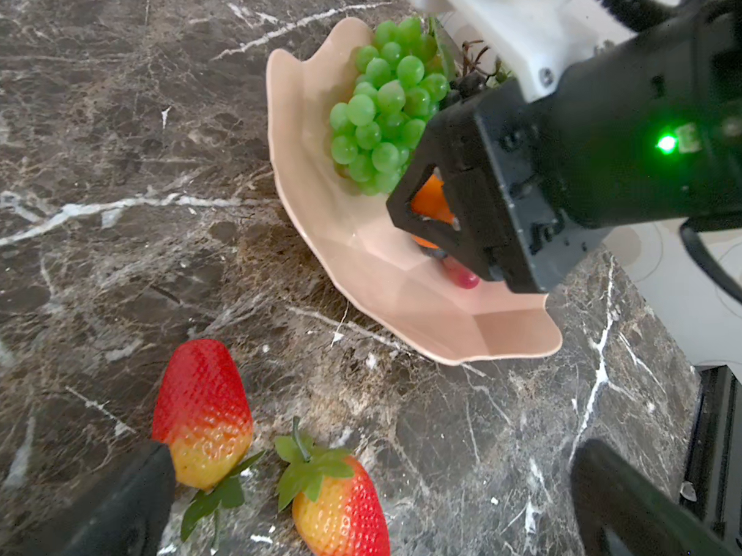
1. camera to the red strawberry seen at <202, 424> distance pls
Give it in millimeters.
Roughly 169 millimeters.
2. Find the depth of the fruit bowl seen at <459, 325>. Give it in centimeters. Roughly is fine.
Roughly 26 centimeters.
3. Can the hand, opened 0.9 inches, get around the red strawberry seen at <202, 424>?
No.
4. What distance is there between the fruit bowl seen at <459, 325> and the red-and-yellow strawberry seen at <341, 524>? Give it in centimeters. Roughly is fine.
Roughly 12 centimeters.
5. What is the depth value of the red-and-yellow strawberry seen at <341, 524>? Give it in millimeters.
Roughly 181 millimeters.
